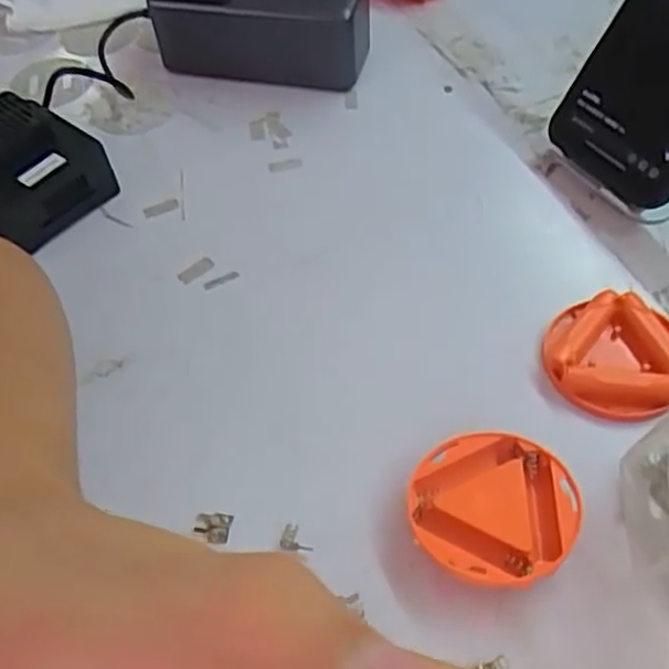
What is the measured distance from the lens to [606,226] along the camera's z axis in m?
0.394

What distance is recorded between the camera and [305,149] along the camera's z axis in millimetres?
440

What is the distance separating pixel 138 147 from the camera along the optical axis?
452mm

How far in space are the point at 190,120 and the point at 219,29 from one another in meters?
0.057

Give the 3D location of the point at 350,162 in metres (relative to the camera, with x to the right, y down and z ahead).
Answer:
(0.010, -0.101, 0.441)

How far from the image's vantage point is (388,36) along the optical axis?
19.80 inches

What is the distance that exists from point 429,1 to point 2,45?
29.9 centimetres

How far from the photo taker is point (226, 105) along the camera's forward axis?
46.9 cm

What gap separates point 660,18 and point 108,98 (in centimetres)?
31.9

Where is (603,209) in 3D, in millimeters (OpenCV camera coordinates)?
(145, -67, 398)

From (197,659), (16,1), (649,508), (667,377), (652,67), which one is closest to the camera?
(197,659)

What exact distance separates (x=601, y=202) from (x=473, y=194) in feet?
0.231

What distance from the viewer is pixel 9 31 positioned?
1.735 ft

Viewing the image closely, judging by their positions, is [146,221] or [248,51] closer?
[146,221]

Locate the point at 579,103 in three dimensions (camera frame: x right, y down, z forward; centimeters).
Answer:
(13.1, -12.3, 40.1)

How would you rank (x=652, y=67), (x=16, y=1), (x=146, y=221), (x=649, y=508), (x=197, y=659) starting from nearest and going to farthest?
(x=197, y=659)
(x=649, y=508)
(x=652, y=67)
(x=146, y=221)
(x=16, y=1)

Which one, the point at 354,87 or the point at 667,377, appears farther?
the point at 354,87

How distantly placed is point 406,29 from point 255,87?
11.6cm

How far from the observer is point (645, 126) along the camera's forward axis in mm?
374

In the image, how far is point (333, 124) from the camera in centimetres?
45.4

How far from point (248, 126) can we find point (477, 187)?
144 millimetres

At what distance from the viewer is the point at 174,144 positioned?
0.451 m
